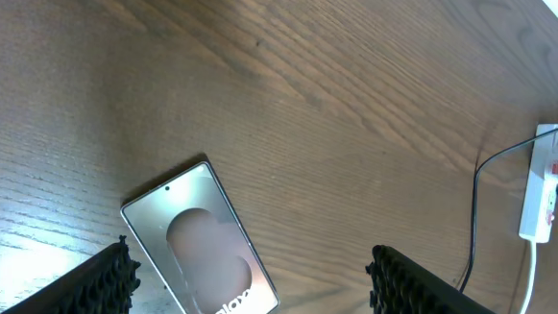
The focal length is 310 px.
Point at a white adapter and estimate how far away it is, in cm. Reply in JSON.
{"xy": [547, 165], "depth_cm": 52.2}
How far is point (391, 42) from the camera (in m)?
0.38
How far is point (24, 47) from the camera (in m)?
0.21
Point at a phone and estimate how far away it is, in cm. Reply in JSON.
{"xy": [182, 220], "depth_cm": 26.5}
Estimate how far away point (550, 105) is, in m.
0.58
